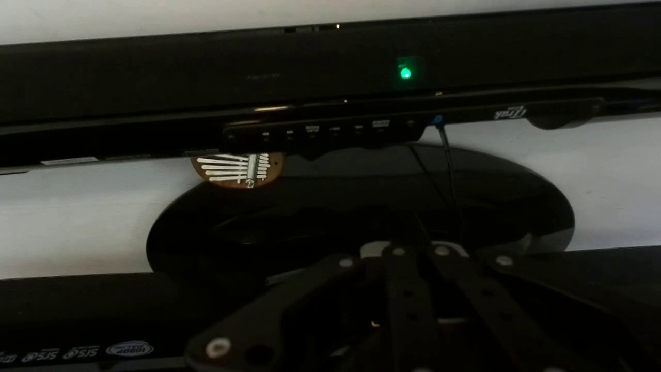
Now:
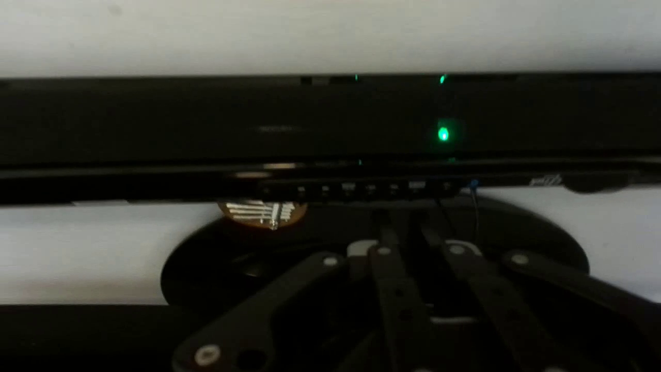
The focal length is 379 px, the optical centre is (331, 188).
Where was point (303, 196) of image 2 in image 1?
[268, 140]
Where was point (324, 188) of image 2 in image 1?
[288, 132]
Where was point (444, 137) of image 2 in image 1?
[406, 75]
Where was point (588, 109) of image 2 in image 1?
[550, 41]
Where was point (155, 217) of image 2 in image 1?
[136, 187]
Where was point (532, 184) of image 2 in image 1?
[496, 117]
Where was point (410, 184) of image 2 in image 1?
[374, 123]
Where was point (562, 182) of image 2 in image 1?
[526, 113]
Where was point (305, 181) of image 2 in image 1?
[270, 125]
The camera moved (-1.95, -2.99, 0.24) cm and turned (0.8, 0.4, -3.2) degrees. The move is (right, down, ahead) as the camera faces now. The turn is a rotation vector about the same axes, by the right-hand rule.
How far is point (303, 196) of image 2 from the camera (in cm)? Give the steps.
Same point in image 1: (268, 140)
Lens distortion: small
Without the rotation = (268, 140) rotated by (-0.8, -0.4, 3.2) degrees = (268, 142)
Disparity in y = 142 - 196 = -54 px
Pixels from centre = 142 - 188 = -46 px
Depth = (focal length · move down - pixels from centre · move ahead) / disparity = (379 · (-2.99) - (-46) · 0.24) / (-54) = (-1133.21 - (-11.04)) / (-54) = -1122.17 / (-54) = 20.8 cm
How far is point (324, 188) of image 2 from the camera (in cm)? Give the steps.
Same point in image 1: (288, 132)
Lens distortion: small
Without the rotation = (288, 132) rotated by (-0.8, -0.4, 3.2) degrees = (288, 135)
Disparity in y = 135 - 188 = -53 px
Pixels from centre = 135 - 188 = -53 px
Depth = (focal length · move down - pixels from centre · move ahead) / disparity = (379 · (-2.99) - (-53) · 0.24) / (-53) = (-1133.21 - (-12.72)) / (-53) = -1120.49 / (-53) = 21.1 cm
